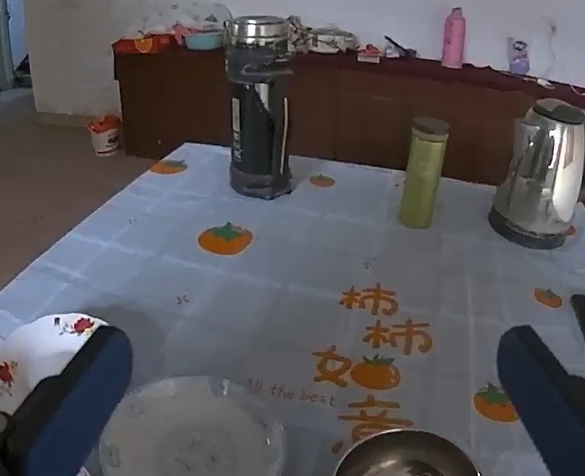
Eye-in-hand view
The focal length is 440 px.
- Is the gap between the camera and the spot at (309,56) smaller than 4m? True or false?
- True.
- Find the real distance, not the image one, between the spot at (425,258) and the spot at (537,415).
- 0.611m.
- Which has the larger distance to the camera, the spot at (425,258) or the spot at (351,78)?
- The spot at (351,78).
